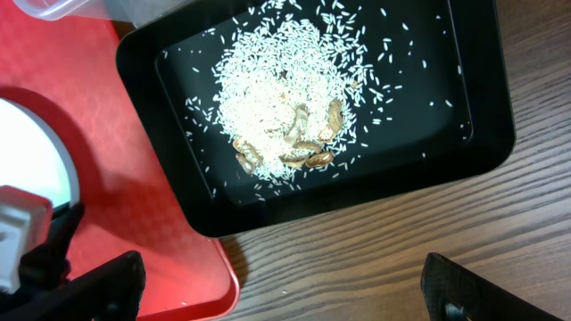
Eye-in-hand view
Question: From the jaws, how far left or right is the black tray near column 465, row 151?
A. 6.0 inches to the right
B. 6.0 inches to the left
Answer: A.

Question: How far does the hand need to go straight ahead to be even with the black tray?
A. 9.8 inches
B. 6.0 inches
Answer: B.

